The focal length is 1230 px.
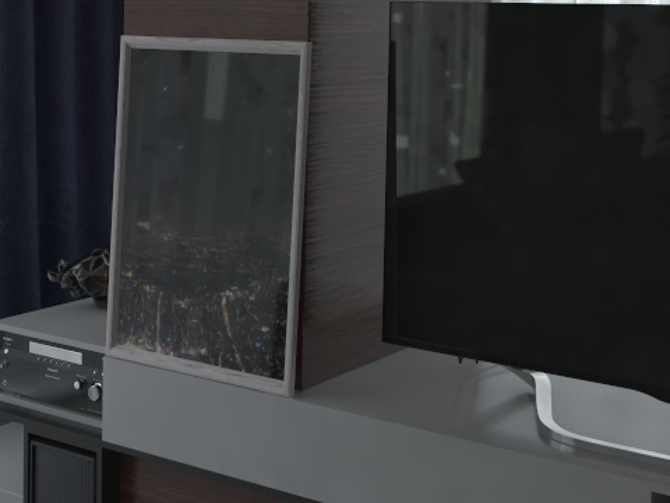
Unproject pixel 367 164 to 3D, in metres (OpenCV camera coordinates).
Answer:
(0.07, -0.19, 2.64)

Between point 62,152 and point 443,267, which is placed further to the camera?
point 62,152

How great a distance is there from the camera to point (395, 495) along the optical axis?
2377mm

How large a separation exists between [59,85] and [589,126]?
7.52 ft

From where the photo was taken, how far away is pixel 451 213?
2457 millimetres

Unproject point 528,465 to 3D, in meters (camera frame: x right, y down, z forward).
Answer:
(0.34, 0.37, 2.21)

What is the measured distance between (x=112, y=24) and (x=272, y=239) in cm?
199

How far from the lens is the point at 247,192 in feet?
8.26

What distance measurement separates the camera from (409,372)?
8.81 feet

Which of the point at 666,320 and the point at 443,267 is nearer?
the point at 666,320

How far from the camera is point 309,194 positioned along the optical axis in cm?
248

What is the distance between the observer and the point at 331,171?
2532 millimetres

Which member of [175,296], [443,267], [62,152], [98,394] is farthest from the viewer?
[62,152]

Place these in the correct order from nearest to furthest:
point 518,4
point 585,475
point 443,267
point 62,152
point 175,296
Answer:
1. point 585,475
2. point 518,4
3. point 443,267
4. point 175,296
5. point 62,152

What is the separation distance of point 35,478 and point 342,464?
2.89 ft

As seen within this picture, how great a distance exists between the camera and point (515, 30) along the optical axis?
232cm

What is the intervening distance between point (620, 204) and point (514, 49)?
1.16ft

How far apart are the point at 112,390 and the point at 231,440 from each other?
334mm

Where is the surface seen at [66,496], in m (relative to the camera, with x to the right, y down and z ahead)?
(-0.60, 0.54, 2.89)

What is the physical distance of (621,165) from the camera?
7.35ft

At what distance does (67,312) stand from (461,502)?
50.2 inches

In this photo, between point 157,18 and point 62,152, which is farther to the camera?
point 62,152

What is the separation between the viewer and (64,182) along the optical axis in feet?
13.6
